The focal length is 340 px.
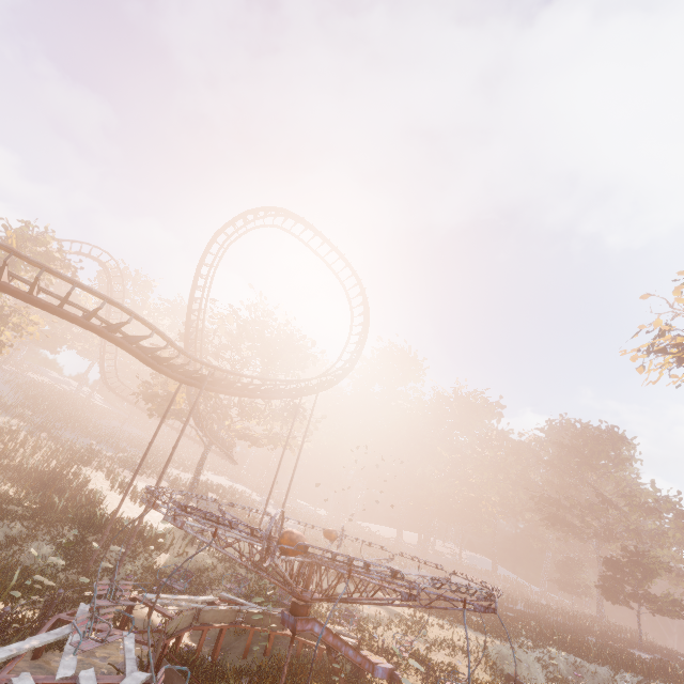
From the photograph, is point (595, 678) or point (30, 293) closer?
point (30, 293)

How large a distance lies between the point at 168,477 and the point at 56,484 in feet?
58.5

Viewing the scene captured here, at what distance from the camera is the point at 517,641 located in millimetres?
20031

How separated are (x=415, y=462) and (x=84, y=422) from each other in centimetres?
5529

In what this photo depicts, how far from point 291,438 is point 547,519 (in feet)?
131

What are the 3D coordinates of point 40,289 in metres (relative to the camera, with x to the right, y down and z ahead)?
(-11.55, -2.02, 13.09)

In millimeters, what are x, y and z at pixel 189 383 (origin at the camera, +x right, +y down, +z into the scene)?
(-7772, 2100, 17453)

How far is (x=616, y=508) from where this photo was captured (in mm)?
45062

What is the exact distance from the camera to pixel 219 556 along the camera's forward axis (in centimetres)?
2039

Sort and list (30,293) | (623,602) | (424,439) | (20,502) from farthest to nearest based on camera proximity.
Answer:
(424,439) → (623,602) → (20,502) → (30,293)

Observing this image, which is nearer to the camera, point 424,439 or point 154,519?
point 154,519

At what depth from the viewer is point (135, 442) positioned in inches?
1865

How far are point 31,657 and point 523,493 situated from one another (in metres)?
79.5

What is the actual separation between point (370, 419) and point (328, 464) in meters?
12.6

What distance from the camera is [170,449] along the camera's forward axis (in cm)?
5678

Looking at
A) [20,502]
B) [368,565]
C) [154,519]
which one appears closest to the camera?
[368,565]

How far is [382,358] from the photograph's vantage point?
252 ft

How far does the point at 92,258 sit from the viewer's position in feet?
141

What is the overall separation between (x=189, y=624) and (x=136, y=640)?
6.21ft

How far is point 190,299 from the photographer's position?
2458 cm

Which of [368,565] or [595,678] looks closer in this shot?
[368,565]

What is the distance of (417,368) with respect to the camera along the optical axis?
7781cm

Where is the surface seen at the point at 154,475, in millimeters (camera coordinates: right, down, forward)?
(-20618, 14626, 37594)
